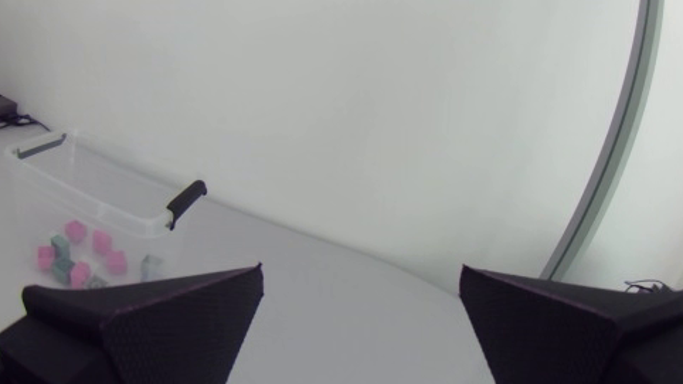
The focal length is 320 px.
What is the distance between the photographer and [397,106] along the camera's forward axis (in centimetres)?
71.4

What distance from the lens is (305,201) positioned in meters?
0.781

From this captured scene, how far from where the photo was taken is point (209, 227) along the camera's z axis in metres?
0.645

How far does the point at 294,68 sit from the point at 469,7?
17.32 inches

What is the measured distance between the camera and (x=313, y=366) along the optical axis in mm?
404

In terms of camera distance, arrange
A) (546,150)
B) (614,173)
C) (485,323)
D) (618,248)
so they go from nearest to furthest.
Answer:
(485,323) → (614,173) → (546,150) → (618,248)

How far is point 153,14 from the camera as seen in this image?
0.627m

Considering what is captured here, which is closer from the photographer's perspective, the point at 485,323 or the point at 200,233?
the point at 485,323

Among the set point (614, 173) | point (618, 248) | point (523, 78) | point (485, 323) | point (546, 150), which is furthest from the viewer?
point (618, 248)

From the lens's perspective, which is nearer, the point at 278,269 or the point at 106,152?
the point at 278,269

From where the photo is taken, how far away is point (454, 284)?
33.65 inches

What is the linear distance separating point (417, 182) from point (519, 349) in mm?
725

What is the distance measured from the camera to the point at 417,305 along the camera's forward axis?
2.137 feet

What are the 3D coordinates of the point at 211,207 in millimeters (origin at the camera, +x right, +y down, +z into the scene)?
(-312, 37, 730)

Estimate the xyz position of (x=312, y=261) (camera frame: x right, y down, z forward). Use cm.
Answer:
(-6.3, 14.9, 68.2)

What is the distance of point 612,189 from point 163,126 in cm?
105.8

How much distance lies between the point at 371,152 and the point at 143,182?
574 millimetres

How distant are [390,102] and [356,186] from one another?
0.699 feet

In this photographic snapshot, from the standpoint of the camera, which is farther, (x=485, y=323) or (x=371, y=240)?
(x=371, y=240)

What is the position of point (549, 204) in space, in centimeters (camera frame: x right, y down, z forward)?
(59.5, 3.7, 79.0)

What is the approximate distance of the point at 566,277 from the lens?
1.875ft

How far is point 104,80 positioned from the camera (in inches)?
26.45

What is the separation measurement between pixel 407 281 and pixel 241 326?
27.56 inches
